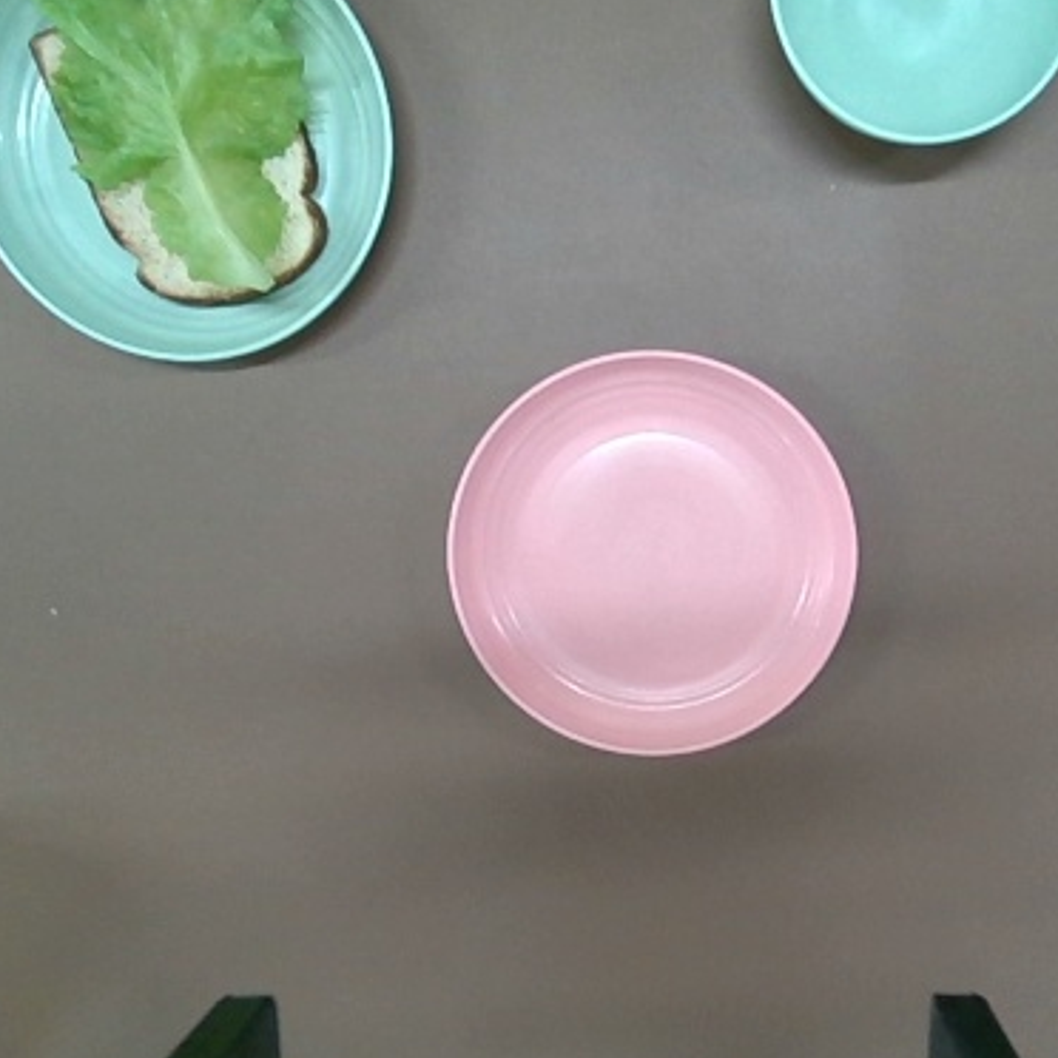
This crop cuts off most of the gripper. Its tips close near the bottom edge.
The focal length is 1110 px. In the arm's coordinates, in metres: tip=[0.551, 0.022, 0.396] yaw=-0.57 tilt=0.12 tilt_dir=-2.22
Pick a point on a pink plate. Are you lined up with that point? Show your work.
Pink plate: pixel (652, 536)
Spot straight below the gripper: (663, 560)
Offset right in the picture ~ -0.005 m
Offset up in the picture ~ 0.012 m
Picture right, in the arm's axes = (cos(yaw), sin(yaw)) = (cos(-0.57), sin(-0.57)) = (0.842, -0.540)
Picture up, in the arm's axes = (-sin(yaw), cos(yaw)) = (0.540, 0.842)
Move = offset right * picture right + offset up * picture up = -0.005 * (0.842, -0.540) + 0.012 * (0.540, 0.842) = (0.002, 0.013) m
New position = tip + move = (0.551, 0.022) + (0.002, 0.013) = (0.553, 0.035) m
Length of the move = sqrt(0.002**2 + 0.013**2) = 0.013 m
Lined up (within 0.02 m)? 0.013 < 0.02, so yes
